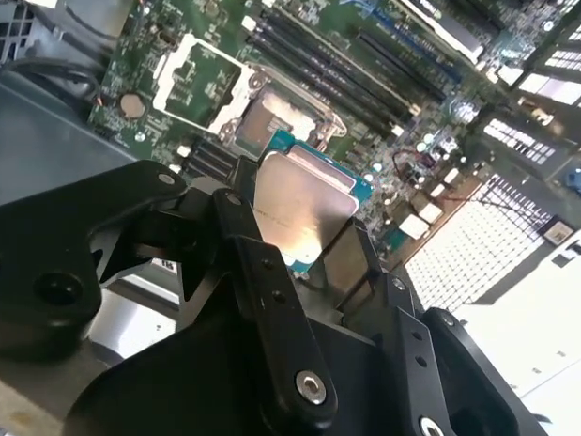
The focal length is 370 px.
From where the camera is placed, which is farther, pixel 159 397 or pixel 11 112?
pixel 11 112

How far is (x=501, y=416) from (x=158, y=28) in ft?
1.013

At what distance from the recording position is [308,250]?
0.514 feet

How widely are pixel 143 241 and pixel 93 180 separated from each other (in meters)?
0.020

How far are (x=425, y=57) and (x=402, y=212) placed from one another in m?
0.133

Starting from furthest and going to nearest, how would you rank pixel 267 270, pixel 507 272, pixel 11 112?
pixel 11 112, pixel 507 272, pixel 267 270

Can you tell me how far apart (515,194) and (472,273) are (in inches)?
2.63

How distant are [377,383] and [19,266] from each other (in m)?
0.071

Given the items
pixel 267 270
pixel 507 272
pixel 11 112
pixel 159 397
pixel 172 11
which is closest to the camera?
pixel 159 397

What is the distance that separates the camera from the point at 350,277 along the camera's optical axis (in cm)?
13.2

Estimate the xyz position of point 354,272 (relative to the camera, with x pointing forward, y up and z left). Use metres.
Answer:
(0.131, -0.019, -0.022)

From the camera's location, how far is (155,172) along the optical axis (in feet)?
0.341

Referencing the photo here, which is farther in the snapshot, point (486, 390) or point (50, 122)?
point (50, 122)

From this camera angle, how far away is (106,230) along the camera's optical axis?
0.264 feet

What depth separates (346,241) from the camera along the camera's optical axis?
14.7 centimetres

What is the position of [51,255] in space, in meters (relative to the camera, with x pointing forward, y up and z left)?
(0.065, -0.007, 0.043)

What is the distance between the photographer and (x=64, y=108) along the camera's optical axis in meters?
0.322

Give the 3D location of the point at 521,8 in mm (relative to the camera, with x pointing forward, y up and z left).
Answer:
(278, 157, -173)

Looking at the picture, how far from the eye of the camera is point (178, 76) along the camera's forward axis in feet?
0.993

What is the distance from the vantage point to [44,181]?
335 millimetres

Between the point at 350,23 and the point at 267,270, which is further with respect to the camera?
the point at 350,23

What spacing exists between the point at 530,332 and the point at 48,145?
0.581 m

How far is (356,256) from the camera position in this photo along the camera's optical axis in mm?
135
